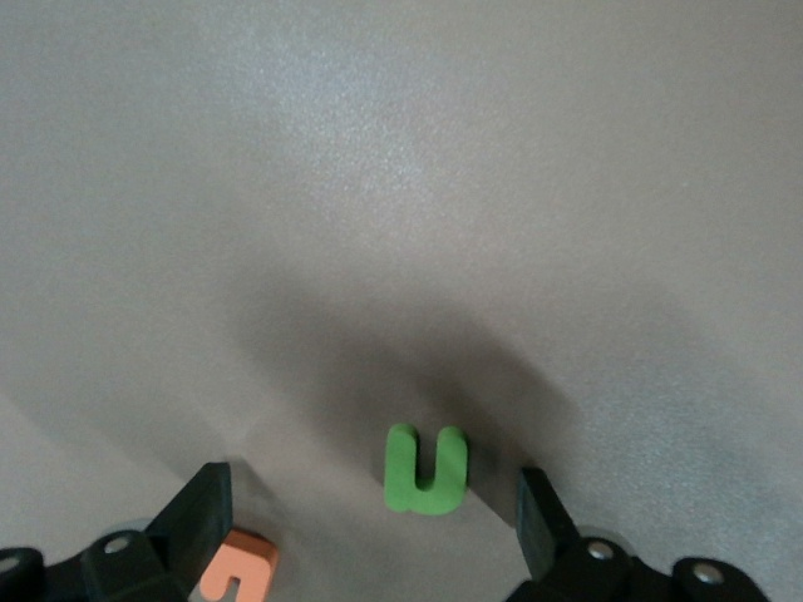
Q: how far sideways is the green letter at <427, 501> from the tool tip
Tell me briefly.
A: Around 0.017 m right.
